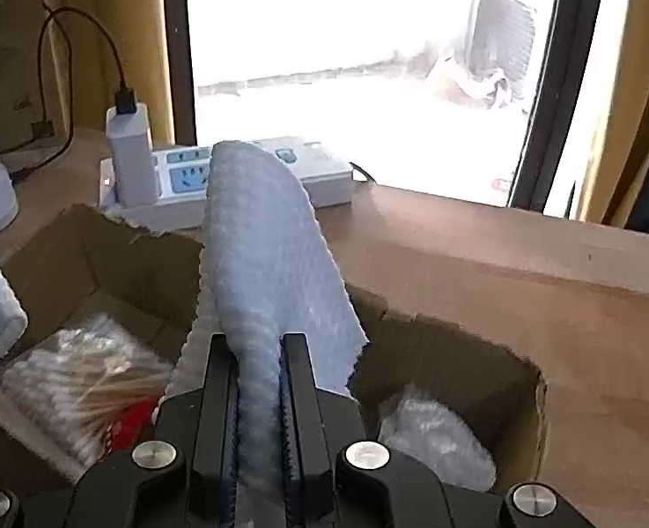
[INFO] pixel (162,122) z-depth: 57.6cm.
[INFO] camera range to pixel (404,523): 7.0cm.
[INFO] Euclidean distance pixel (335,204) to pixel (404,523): 35.6cm.
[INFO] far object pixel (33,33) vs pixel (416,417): Pixel (33,33).
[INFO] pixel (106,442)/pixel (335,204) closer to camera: Pixel (106,442).
